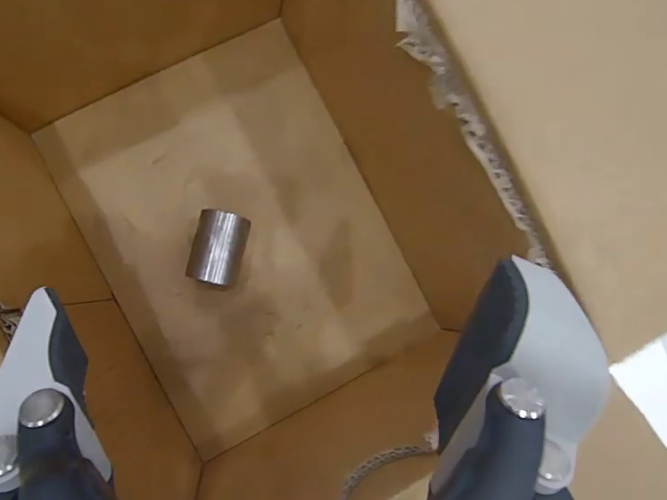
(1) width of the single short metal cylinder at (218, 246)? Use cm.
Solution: 3.7
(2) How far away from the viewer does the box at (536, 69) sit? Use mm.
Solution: 196
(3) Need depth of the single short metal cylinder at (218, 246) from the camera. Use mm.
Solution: 296
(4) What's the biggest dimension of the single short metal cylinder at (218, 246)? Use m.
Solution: 0.053
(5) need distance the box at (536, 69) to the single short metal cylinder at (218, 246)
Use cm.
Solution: 21.0
